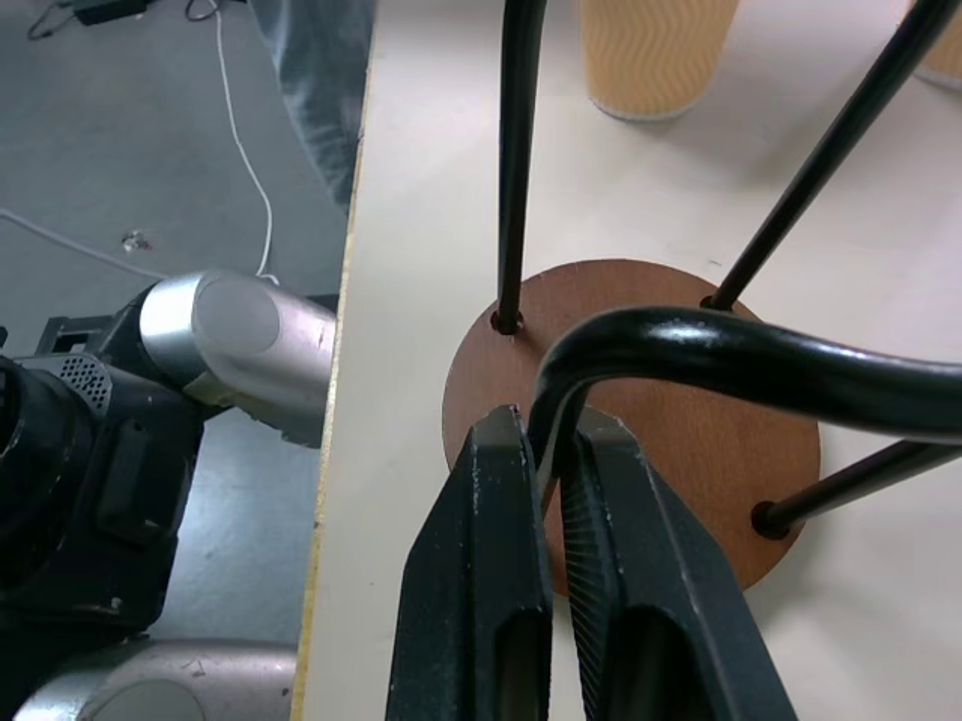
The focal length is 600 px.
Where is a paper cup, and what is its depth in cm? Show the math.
Pixel: (653, 51)
Opposite edges: (583, 60), (717, 60)
Span in pixels = 717 - 583 = 134 px
Real span ~ 5.2 cm
Distance = focal length * real span / span in pixels = 600 * 5.2 / 134 = 23.3 cm
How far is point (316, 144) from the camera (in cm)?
87.3
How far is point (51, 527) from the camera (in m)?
0.26
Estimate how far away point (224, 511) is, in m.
0.95
